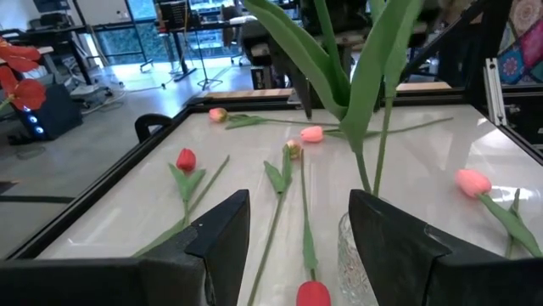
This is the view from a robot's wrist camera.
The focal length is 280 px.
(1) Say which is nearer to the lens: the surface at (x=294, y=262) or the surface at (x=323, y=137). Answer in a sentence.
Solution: The nearer to the camera, of the surface at (x=294, y=262) and the surface at (x=323, y=137), is the surface at (x=294, y=262).
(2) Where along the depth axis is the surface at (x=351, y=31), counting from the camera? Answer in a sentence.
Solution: The camera depth at the surface at (x=351, y=31) is 261mm.
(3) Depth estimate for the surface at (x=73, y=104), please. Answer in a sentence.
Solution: Seen from the camera, the surface at (x=73, y=104) lies at a depth of 2987mm.
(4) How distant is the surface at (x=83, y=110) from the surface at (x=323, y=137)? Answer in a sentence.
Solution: The Euclidean distance from the surface at (x=323, y=137) to the surface at (x=83, y=110) measures 3743mm.
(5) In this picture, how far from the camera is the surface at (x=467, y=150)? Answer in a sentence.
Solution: Relative to the camera, the surface at (x=467, y=150) sits at a depth of 478mm.
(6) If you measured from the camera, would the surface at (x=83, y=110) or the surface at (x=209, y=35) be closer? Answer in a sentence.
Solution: In the comparison between the surface at (x=83, y=110) and the surface at (x=209, y=35), the closer to the camera is the surface at (x=83, y=110).
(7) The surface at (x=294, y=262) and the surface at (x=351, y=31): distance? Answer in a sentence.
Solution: As the crow flies, the surface at (x=294, y=262) to the surface at (x=351, y=31) is 253mm.
